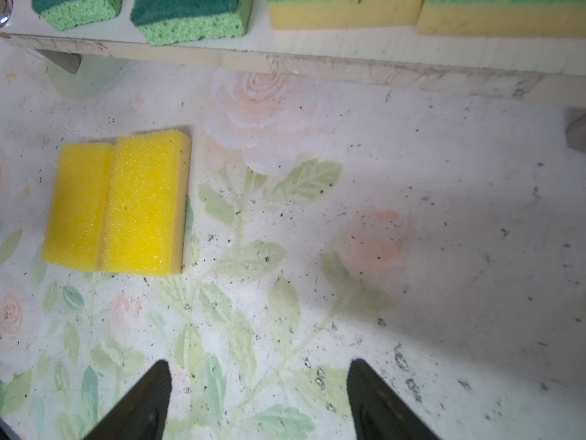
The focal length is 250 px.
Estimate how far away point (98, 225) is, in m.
0.225
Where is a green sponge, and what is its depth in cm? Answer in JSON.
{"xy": [169, 22], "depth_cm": 13.9}
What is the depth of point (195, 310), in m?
0.206
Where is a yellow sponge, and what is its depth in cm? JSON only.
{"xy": [77, 213], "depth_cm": 23.7}
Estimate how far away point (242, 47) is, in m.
0.138
